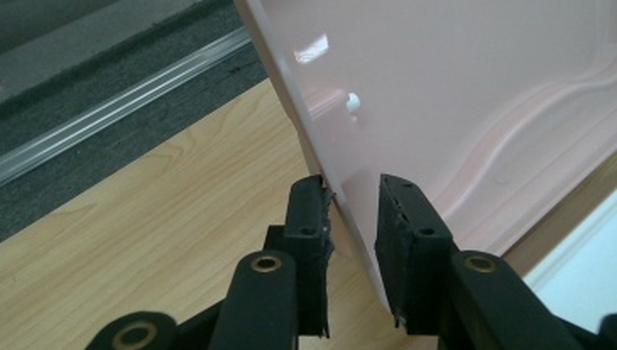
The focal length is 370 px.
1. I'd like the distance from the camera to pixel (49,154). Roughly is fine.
1022 mm
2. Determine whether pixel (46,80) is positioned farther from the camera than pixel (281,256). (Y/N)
Y
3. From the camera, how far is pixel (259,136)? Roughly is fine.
332 mm
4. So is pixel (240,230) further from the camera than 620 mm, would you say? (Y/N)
N
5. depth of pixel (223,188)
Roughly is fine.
306 mm
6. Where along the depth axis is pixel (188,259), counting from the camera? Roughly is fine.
276 mm
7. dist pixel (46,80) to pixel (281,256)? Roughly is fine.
1376 mm
